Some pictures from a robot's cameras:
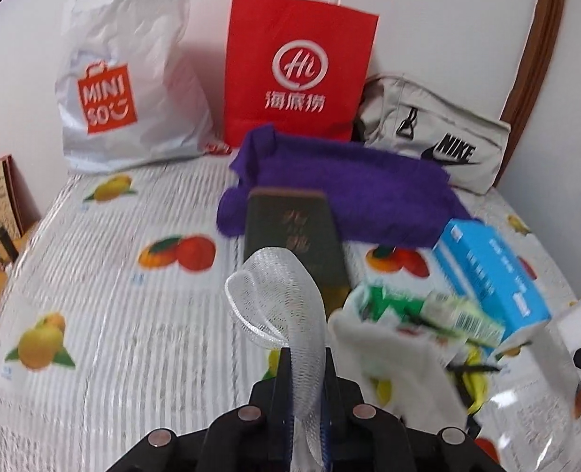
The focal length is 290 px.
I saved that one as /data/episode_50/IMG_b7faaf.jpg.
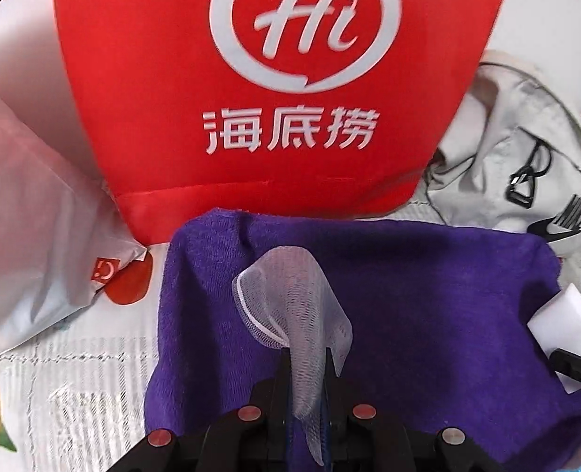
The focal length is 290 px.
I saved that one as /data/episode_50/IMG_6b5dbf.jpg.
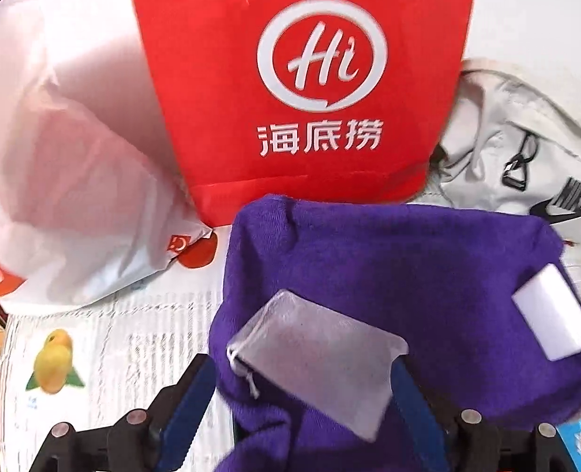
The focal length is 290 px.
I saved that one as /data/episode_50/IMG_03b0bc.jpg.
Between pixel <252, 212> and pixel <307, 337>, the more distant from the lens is pixel <252, 212>.
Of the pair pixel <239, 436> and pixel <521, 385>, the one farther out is pixel <521, 385>.
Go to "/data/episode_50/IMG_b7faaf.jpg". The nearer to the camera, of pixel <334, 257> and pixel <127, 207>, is pixel <334, 257>.
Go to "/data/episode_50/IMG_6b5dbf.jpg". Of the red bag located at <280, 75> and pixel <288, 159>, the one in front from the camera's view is the red bag located at <280, 75>.
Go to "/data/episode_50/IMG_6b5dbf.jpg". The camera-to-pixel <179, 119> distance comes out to 13.0 cm.
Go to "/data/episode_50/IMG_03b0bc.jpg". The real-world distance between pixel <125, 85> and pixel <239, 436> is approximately 31.1 cm.
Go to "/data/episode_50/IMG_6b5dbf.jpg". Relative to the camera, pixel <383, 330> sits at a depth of 17.7 cm.
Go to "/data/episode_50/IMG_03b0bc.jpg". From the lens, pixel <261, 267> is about 22.9 cm away.
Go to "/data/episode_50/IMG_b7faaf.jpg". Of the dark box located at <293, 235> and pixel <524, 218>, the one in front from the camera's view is the dark box located at <293, 235>.
